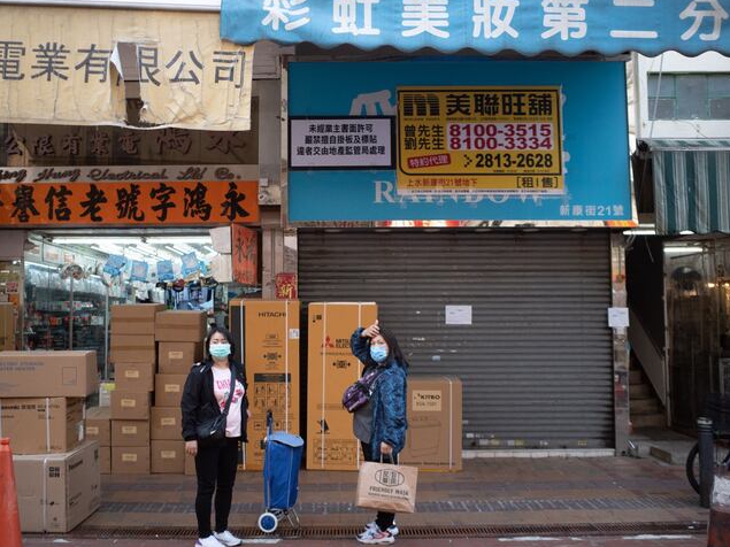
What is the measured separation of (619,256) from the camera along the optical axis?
30.5 feet

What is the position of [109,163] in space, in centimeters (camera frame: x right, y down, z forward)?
(-360, -155, 956)

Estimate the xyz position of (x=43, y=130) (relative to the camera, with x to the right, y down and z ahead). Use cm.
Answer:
(-456, -203, 955)

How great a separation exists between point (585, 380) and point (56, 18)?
7.67 metres

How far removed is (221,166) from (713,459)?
6724mm

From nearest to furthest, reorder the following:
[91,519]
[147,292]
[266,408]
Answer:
1. [91,519]
2. [266,408]
3. [147,292]

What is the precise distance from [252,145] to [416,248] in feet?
8.98

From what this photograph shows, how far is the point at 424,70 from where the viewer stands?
30.0 ft

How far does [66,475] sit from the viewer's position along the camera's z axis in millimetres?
5963

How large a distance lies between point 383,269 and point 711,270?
5620 millimetres

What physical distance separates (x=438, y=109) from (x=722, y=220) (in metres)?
3.87

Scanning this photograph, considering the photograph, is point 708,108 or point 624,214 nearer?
point 624,214

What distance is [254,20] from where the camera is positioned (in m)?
7.07

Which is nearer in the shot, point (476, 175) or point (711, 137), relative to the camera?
point (476, 175)

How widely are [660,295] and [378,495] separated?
746cm

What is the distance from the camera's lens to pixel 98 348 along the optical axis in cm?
1044

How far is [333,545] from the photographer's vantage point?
228 inches

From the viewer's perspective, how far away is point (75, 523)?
6.09 metres

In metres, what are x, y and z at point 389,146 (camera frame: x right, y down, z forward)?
(0.31, -1.64, 8.95)

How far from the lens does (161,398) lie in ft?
26.3

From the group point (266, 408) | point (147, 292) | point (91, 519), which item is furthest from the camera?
point (147, 292)

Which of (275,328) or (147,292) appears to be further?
(147,292)

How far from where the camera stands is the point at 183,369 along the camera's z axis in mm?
8037
